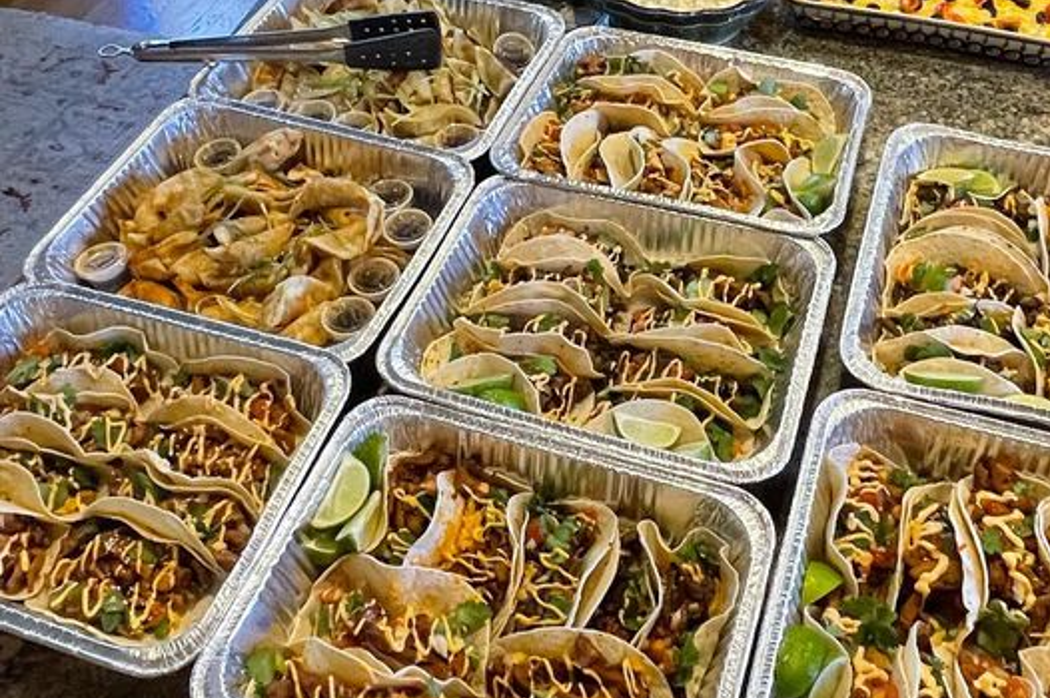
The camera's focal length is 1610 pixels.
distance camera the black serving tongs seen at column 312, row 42 4.7 ft.
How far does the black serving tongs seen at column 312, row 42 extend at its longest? 1.0 ft.
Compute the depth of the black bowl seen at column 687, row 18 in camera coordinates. 4.9 ft.
